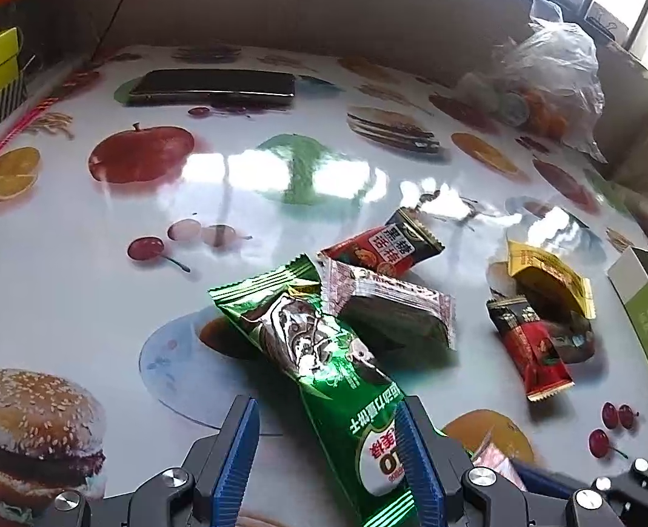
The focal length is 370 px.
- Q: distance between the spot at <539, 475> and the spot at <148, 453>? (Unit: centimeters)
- 15.8 cm
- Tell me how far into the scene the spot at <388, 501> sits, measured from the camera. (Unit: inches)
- 4.6 in
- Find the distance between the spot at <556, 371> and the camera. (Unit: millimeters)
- 172 mm
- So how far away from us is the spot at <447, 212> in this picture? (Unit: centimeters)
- 26.3 cm
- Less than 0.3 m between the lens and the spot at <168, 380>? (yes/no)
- Yes
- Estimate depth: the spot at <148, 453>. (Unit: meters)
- 0.120 m
